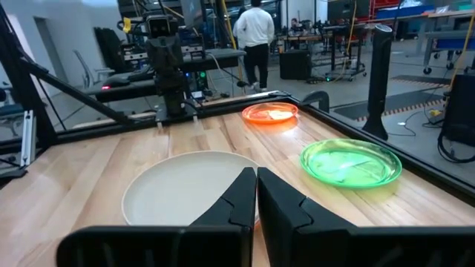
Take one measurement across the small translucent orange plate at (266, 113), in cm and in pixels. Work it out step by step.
True size: about 15.6 cm
Edges: (242, 113), (297, 113)
Size in the image = 297 - 242 = 55 px
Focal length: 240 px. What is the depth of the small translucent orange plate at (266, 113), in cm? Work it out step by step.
Distance = focal length * true size / size in the image = 240 * 15.6 / 55 = 68.1 cm
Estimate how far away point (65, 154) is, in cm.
59.9
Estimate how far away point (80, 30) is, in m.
4.527
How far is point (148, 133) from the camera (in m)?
0.673
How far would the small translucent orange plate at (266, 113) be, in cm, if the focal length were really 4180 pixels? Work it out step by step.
Distance = focal length * true size / size in the image = 4180 * 15.6 / 55 = 1185.6 cm
